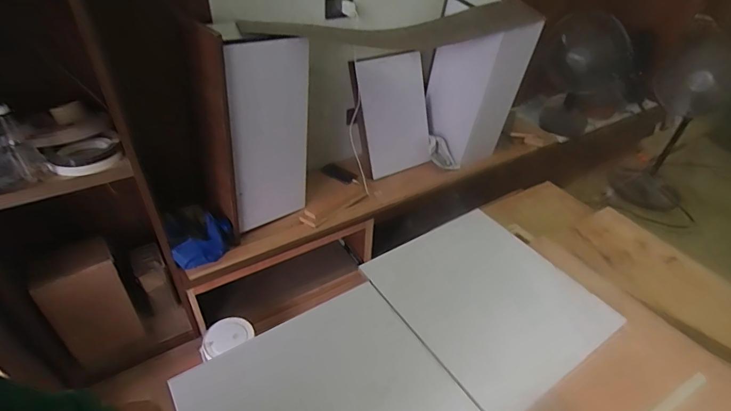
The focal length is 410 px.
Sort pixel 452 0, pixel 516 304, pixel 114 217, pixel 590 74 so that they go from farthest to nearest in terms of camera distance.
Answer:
pixel 590 74, pixel 452 0, pixel 114 217, pixel 516 304

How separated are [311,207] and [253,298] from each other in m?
0.48

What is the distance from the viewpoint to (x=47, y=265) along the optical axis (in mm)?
1291

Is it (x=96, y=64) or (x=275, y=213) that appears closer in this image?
(x=96, y=64)

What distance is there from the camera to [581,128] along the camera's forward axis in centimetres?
226.6

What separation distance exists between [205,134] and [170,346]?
2.659 ft

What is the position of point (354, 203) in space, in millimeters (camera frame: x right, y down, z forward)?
(-46, -10, 1648)

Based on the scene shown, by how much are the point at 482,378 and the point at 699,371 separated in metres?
0.48

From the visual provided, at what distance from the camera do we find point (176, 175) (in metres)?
1.61

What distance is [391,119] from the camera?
1.85 meters

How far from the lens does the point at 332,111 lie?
5.955 feet

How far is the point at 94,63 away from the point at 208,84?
12.45 inches

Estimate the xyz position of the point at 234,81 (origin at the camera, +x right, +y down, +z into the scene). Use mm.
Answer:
(-436, -413, 1364)

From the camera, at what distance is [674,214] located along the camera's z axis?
223.6cm

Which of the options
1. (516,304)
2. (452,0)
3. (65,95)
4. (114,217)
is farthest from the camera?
(452,0)

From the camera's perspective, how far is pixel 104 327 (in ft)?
4.78

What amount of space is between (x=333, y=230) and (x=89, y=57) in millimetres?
938

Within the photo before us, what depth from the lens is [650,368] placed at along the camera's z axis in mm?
940

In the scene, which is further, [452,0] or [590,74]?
[590,74]

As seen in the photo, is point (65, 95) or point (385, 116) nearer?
point (65, 95)

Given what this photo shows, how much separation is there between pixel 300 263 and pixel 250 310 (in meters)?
0.30

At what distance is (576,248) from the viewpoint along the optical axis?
148.7 cm

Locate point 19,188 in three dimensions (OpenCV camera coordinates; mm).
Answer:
(-874, -42, 1035)
